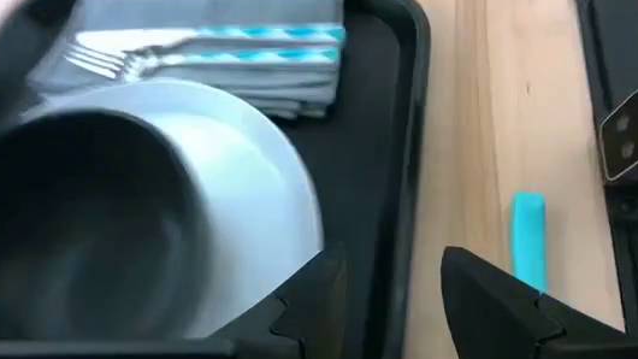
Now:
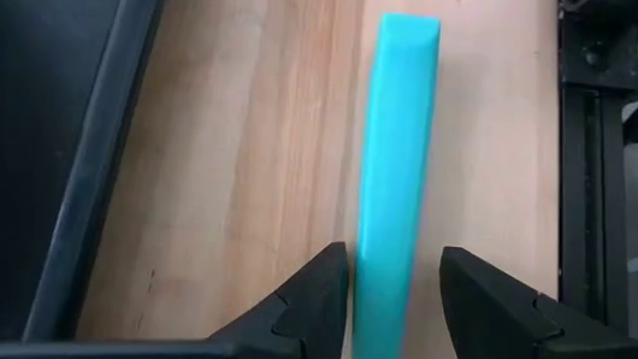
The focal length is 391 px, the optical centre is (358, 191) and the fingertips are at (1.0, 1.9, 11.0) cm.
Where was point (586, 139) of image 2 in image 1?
[629, 245]
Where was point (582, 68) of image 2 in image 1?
[620, 211]
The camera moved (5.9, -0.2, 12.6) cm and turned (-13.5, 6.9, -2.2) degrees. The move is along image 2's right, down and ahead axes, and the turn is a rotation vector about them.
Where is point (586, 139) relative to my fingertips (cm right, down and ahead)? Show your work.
Same point in image 1: (629, 245)
Lens distortion: small, but the shift is too small to rely on once the turn is undone
Depth ≈ 11.7 cm
Right of the camera = (x - centre x) · depth / focal length = (586 - 358) · 11.7 / 391 = 6.8 cm
Down from the camera = (y - centre y) · depth / focal length = (139 - 191) · 11.7 / 391 = -1.6 cm
Offset = (right, down, depth) - fingertips = (6.8, -1.6, 11.7) - (1.0, 1.9, 11.0) = (5.8, -3.5, 0.7) cm
Between the fingers? no
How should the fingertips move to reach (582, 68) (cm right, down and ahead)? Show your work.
Same point in image 1: (620, 211)
Lens distortion: small
With the camera's turn undone = (620, 211) rotated by (13.5, -6.9, 2.2) degrees = (560, 128)
Disparity in y = 128 - 68 = 60 px
Pixels from centre = 128 - 191 = -63 px
Depth = (focal length · move down - pixels from centre · move ahead) / disparity = (391 · (-0.2) - (-63) · 12.6) / 60 = (-78.2 - (-793.8)) / 60 = 715.6 / 60 = 11.9 cm
Right of the camera = (x - centre x) · depth / focal length = (582 - 358) · 11.9 / 391 = 6.8 cm
Down from the camera = (y - centre y) · depth / focal length = (68 - 191) · 11.9 / 391 = -3.7 cm
Offset = (right, down, depth) - fingertips = (6.8, -3.7, 11.9) - (1.0, 1.9, 11.0) = (5.8, -5.6, 0.9) cm
Between the fingers? no
